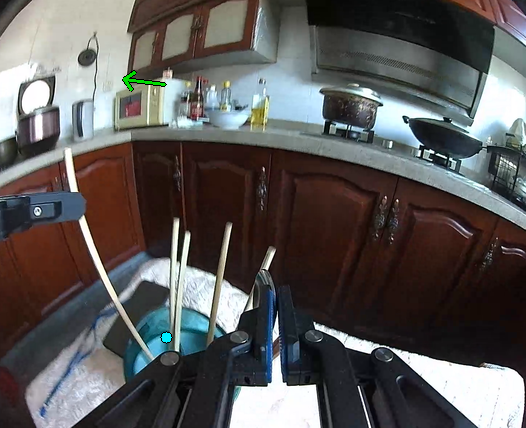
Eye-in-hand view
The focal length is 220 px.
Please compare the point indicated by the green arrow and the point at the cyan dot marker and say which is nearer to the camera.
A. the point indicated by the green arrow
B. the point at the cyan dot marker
B
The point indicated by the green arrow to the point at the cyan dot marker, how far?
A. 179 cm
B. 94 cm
A
